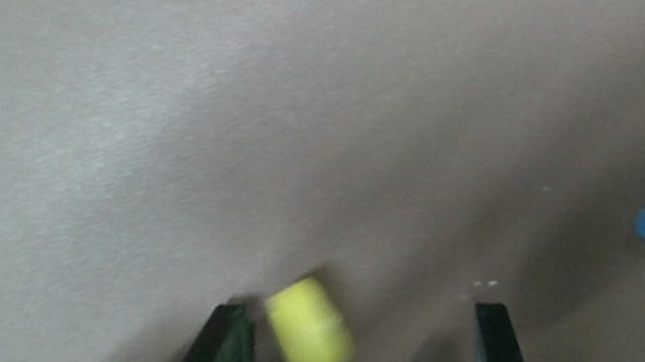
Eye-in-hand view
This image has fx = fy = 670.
1. left or right for the small yellow letter at <307, 331>
Left.
